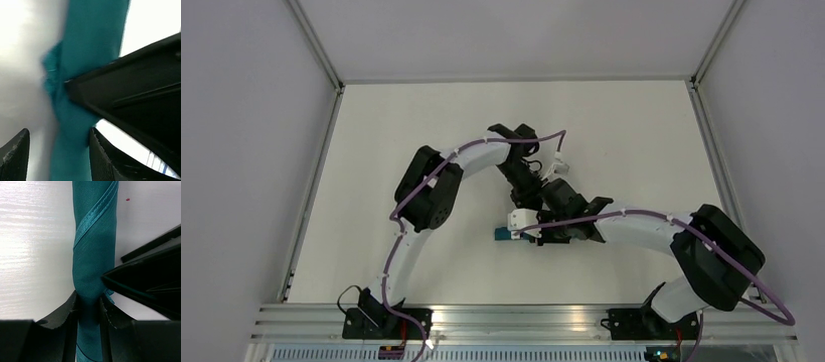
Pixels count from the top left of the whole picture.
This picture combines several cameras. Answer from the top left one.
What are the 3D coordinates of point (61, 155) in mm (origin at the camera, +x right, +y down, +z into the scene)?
(-21, 47, 164)

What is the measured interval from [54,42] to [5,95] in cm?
4.7

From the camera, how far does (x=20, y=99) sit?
137mm

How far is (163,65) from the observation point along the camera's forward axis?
0.372ft

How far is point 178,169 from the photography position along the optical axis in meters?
0.117

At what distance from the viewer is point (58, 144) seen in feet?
0.539

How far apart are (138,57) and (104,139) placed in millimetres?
45

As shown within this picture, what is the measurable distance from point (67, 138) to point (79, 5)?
8.7 cm

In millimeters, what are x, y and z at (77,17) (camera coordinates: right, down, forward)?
(-9, -45, 146)

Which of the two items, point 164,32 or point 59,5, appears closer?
point 59,5

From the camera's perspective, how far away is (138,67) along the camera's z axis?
120 millimetres

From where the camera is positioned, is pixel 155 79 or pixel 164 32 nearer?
pixel 155 79

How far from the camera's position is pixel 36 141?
156 mm

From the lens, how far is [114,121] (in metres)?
0.132

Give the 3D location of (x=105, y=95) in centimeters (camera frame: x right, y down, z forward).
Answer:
(0.8, 0.3, 13.2)

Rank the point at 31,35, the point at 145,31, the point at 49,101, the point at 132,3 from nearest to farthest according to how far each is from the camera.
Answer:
the point at 31,35
the point at 49,101
the point at 132,3
the point at 145,31

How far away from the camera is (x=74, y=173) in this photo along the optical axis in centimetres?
16.7

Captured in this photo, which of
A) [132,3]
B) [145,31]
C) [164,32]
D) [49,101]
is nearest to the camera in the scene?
[49,101]

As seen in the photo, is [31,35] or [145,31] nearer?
[31,35]

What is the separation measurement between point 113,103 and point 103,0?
0.063 metres

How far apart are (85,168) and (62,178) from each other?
0.062 ft

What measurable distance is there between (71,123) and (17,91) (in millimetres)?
42

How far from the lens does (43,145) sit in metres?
0.161
